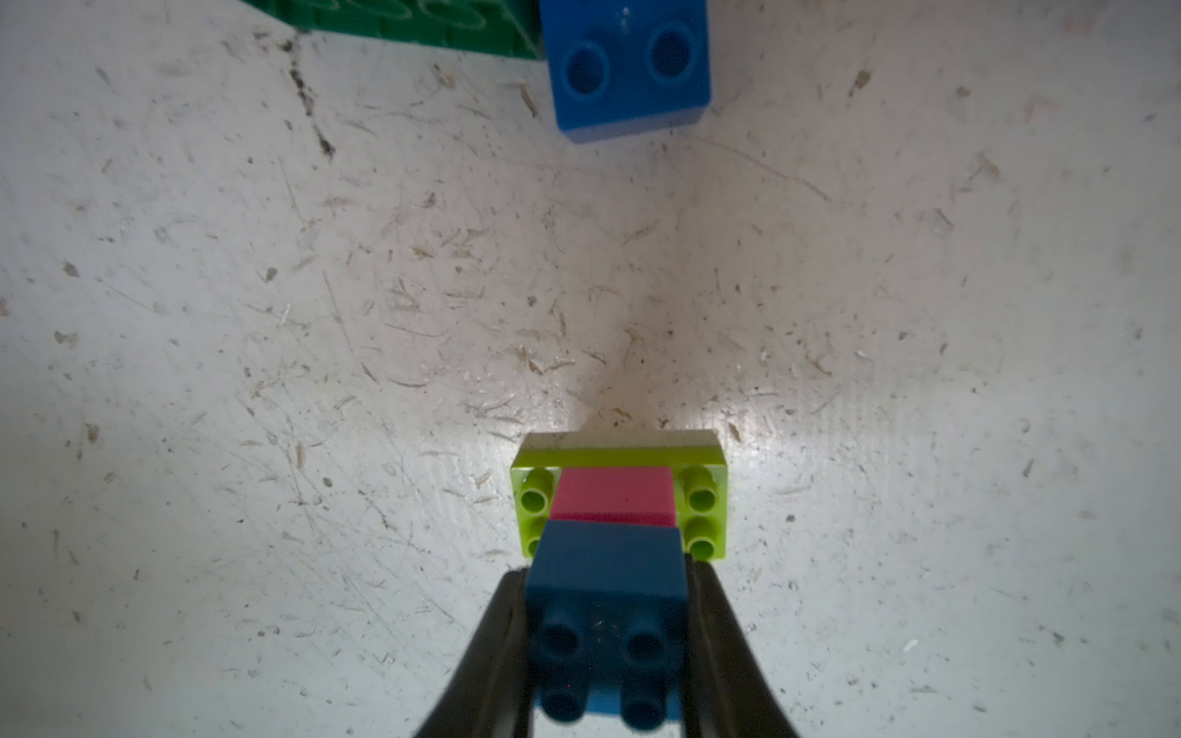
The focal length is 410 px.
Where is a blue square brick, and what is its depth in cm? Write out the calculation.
Location: (625, 50)
Edge pixels: (550, 71), (708, 63)
Size in the image = √((708 − 550)² + (71 − 63)²) = 158 px
Physical size ≈ 3.1 cm
Distance = focal length × physical size ÷ size in the image = 410 × 3.1 ÷ 158 = 8.0 cm
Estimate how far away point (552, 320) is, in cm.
12.1
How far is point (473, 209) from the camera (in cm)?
11.4
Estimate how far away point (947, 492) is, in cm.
12.8
